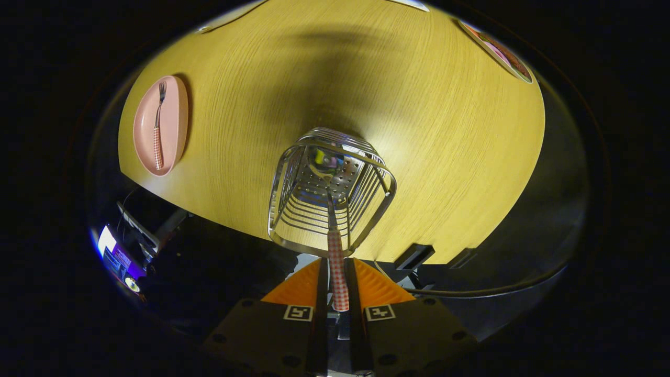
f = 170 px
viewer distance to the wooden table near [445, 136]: 16.8cm.
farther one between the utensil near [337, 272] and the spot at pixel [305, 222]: The spot at pixel [305, 222].
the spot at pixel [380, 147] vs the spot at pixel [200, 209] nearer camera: The spot at pixel [380, 147].
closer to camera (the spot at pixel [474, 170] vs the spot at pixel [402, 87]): The spot at pixel [402, 87].
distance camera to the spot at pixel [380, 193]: 21.6cm.
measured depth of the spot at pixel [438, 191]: 21.4cm.
